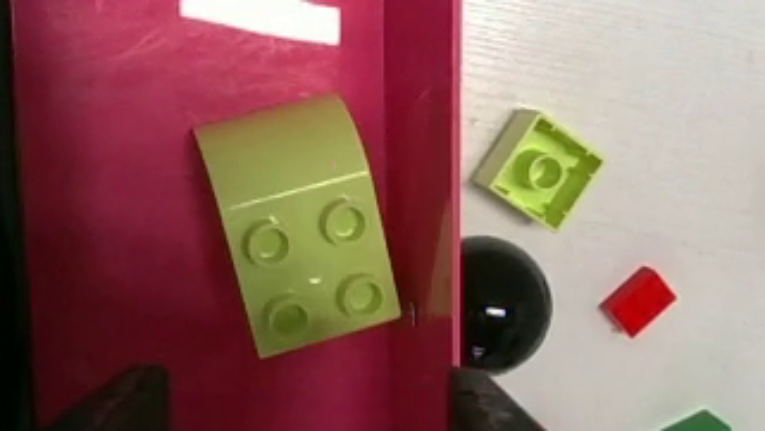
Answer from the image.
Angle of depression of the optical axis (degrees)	74
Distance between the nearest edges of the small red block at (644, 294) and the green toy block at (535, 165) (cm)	4
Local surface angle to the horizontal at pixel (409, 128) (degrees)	79
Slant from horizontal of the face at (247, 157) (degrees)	41
